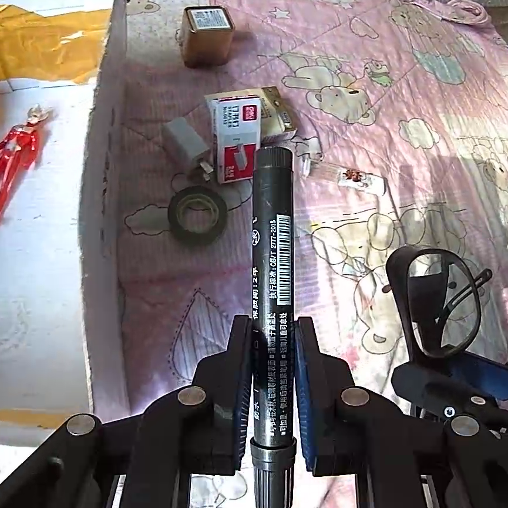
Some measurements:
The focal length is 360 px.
How long do you think the box at <237, 120> is? Answer in a sentence.
Answer:
In real life, the box at <237, 120> is about 7 cm long.
Estimate depth: the pink quilt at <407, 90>. Answer in a sentence.
Answer:
The distance between the lens and the pink quilt is 43 cm.
how far apart the box at <237, 120> and the pink quilt at <407, 90>
Answer in a sentence.
Answer:
Between the box at <237, 120> and the pink quilt at <407, 90>, the distance is 27 cm.
